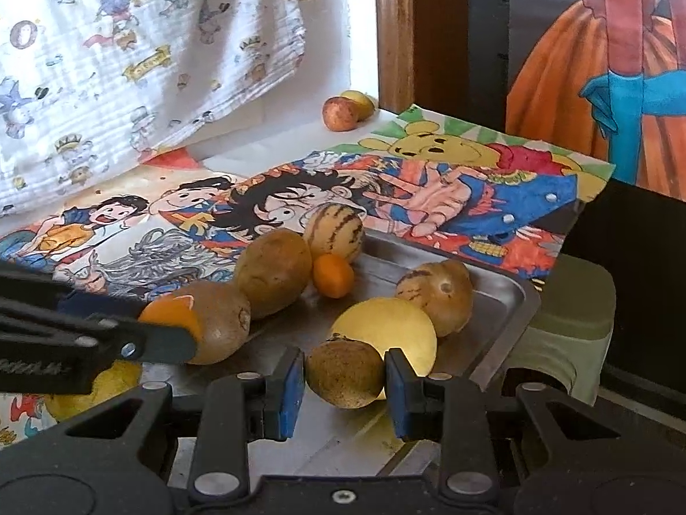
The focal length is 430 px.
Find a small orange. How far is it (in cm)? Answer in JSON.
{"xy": [334, 276], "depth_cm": 30.0}
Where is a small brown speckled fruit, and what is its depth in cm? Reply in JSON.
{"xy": [344, 373], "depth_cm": 13.2}
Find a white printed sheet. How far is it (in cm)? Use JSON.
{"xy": [80, 2], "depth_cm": 36.1}
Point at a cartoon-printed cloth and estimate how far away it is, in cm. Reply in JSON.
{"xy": [455, 193], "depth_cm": 43.2}
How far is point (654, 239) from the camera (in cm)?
71.2
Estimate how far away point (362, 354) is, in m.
0.14
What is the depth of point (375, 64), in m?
0.73
